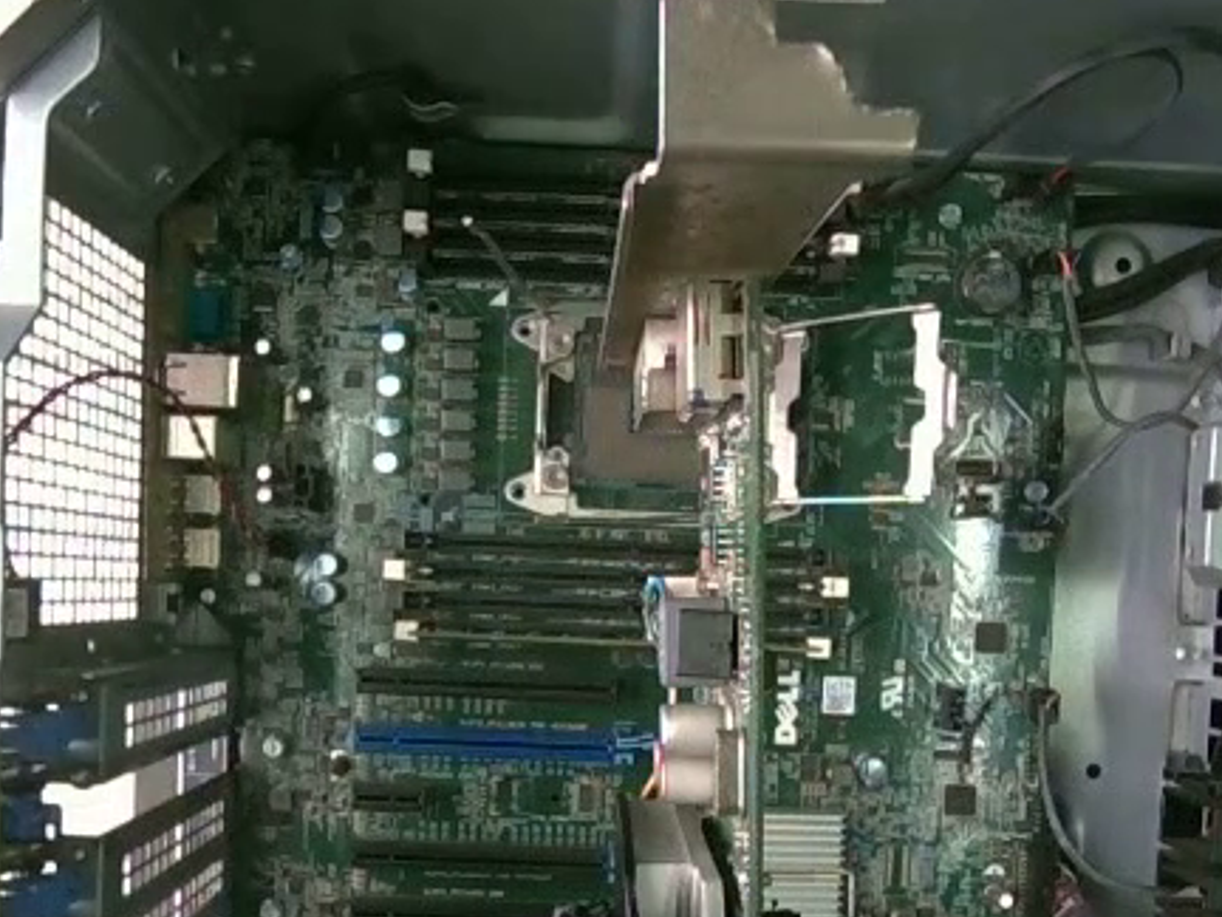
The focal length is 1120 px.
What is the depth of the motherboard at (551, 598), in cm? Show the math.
Physical size: about 29.9 cm
Edges: (190, 598), (1050, 598)
Size in the image = 1050 - 190 = 860 px
Depth = focal length * physical size / size in the image = 1120 * 29.9 / 860 = 38.9 cm
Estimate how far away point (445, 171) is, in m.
0.377
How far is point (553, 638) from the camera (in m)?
0.388
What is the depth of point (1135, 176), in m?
0.387
